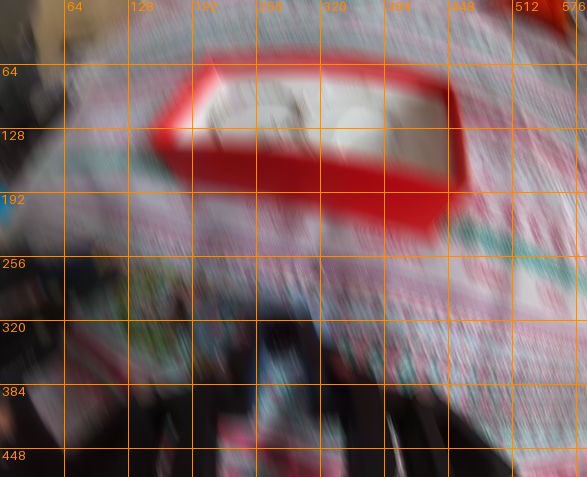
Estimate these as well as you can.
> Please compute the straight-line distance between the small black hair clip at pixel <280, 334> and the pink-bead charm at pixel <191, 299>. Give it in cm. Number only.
6.9
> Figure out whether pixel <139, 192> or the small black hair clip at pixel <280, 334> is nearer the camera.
small black hair clip at pixel <280, 334>
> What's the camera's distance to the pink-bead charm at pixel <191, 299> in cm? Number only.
14.8
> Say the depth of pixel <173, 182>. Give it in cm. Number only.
18.7
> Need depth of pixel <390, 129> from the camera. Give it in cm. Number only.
13.6
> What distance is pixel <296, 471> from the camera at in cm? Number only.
9.4
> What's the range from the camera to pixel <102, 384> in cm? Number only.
12.6
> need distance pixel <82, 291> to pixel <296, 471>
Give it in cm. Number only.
15.2
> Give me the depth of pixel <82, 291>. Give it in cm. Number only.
10.5
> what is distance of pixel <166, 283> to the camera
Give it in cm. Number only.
15.6
